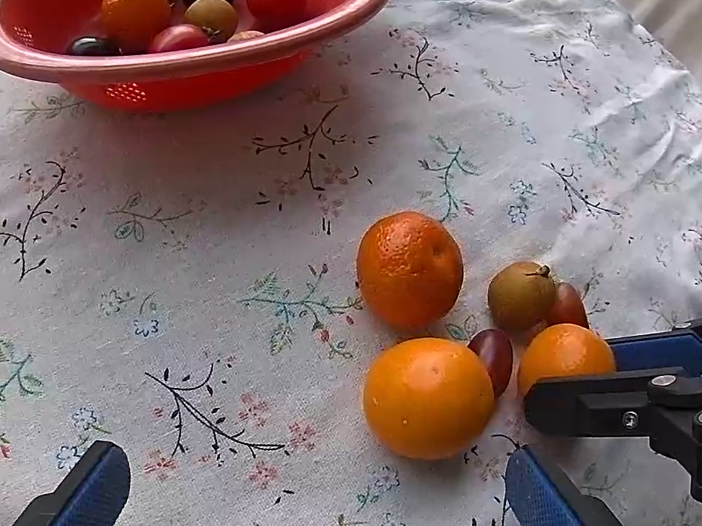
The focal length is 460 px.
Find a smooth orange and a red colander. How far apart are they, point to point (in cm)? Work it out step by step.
Smooth orange: at (427, 392), depth: about 12.4 cm
Red colander: at (43, 0), depth: about 16.4 cm
Gap in the image plane: about 25.3 cm
Depth gap = 16.4 - 12.4 = 4.0 cm
Straight-line distance = sqrt(gap in the image plane^2 + depth gap^2) = sqrt(25.3^2 + 4.0^2) = 25.6 cm
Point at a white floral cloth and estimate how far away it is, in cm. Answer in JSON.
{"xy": [23, 275], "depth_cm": 15.1}
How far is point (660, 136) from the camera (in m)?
0.238
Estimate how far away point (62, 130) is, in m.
0.175
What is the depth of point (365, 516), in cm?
14.2
